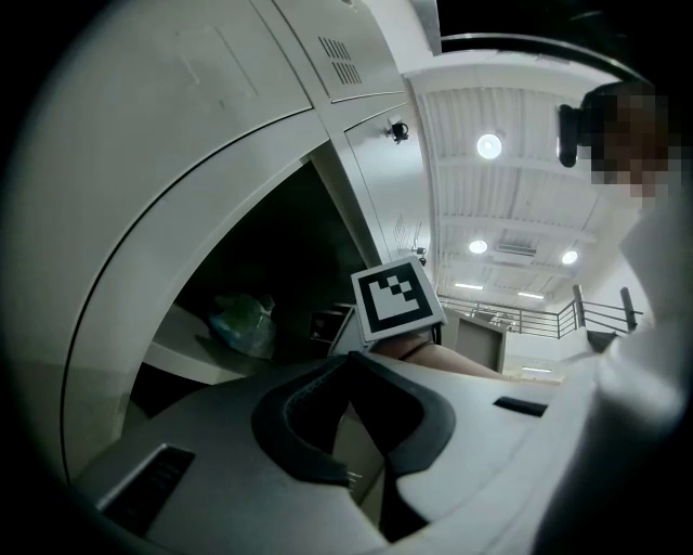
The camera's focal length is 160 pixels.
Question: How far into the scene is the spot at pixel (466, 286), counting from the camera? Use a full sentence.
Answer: From the viewpoint of this photo, the spot at pixel (466, 286) is 498.8 cm away.

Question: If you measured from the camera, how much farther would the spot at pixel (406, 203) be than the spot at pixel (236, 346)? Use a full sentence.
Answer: Relative to the spot at pixel (236, 346), the spot at pixel (406, 203) is further back by 13.8 cm.

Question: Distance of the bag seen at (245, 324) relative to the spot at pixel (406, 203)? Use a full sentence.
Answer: The distance from the spot at pixel (406, 203) to the bag seen at (245, 324) is 39.5 cm.

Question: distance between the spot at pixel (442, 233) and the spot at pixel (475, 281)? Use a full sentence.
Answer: A string stretched from the spot at pixel (442, 233) to the spot at pixel (475, 281) would measure 215.6 cm.

